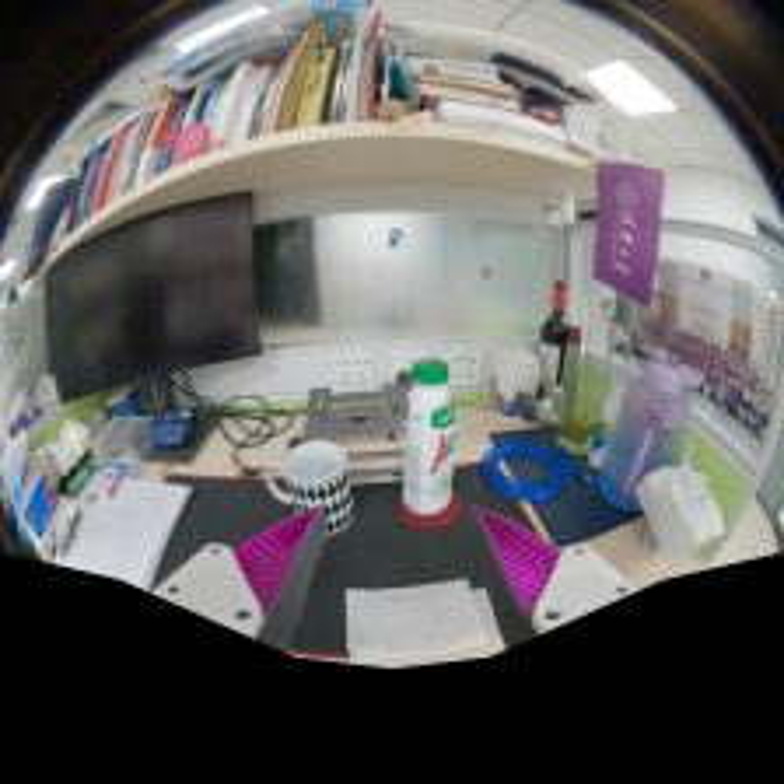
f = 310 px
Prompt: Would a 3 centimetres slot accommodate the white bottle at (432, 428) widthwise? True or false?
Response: False

